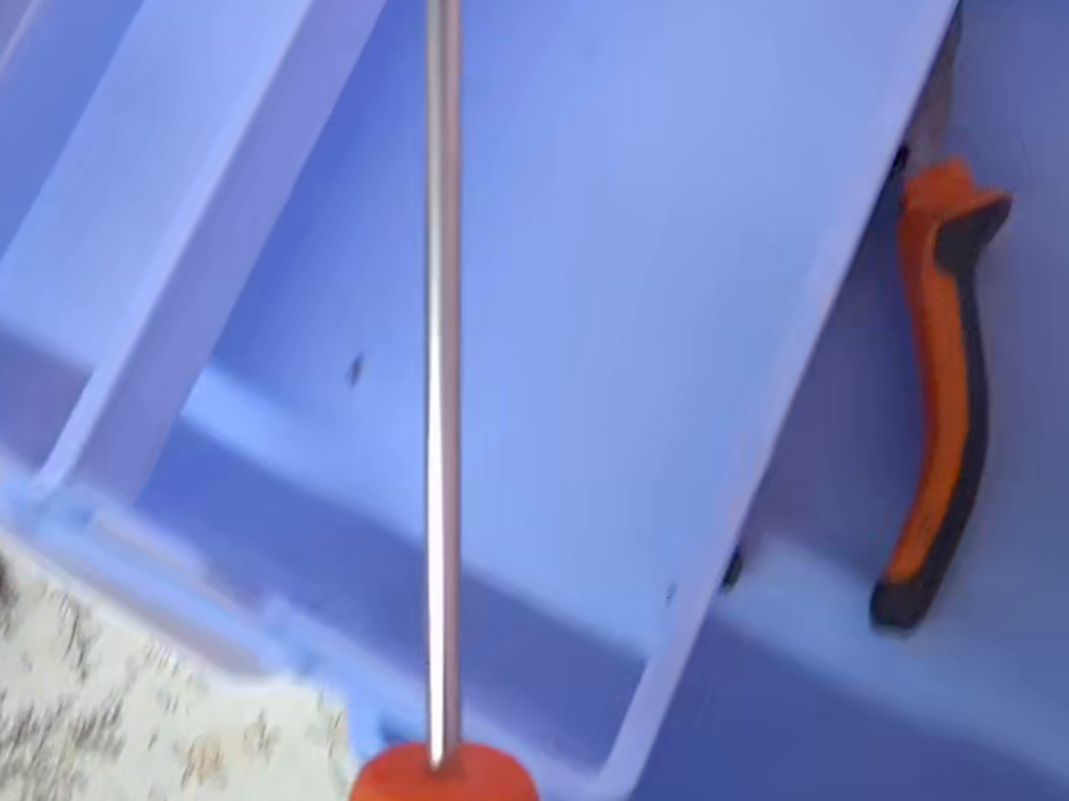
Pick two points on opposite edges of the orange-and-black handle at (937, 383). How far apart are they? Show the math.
Physical size: about 9.2 cm
Edges: (915, 624), (958, 161)
Apparent size = sqrt((958 - 915)^2 + (624 - 161)^2) = 465 px
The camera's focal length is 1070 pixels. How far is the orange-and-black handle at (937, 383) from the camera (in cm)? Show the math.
Depth = focal length * physical size / apparent size = 1070 * 9.2 / 465 = 21.2 cm
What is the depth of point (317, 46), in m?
0.178
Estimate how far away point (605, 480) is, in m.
0.179
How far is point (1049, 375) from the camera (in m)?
0.227
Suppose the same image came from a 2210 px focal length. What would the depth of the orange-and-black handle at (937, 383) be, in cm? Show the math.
Depth = focal length * physical size / apparent size = 2210 * 9.2 / 465 = 43.7 cm
